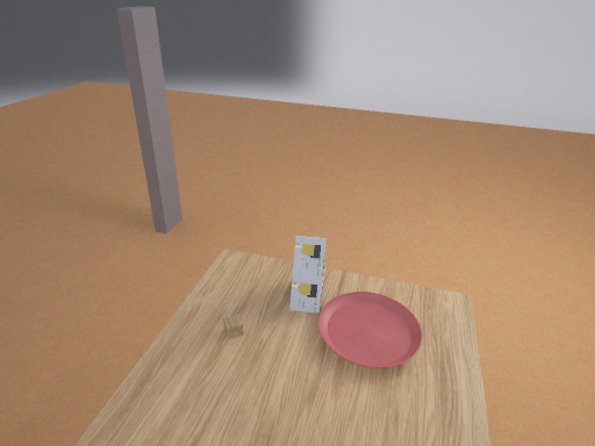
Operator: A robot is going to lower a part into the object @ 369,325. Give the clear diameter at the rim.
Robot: 20.9 cm
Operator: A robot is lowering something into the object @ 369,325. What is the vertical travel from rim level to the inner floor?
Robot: 1.5 cm
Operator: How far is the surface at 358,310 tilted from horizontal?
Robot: 0°
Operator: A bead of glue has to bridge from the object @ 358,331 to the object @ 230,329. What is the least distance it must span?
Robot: 15.5 cm
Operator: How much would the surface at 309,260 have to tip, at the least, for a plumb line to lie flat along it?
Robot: 28°
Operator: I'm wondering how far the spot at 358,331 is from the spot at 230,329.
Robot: 26.5 cm
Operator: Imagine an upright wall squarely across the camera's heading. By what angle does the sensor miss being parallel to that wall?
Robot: 31°
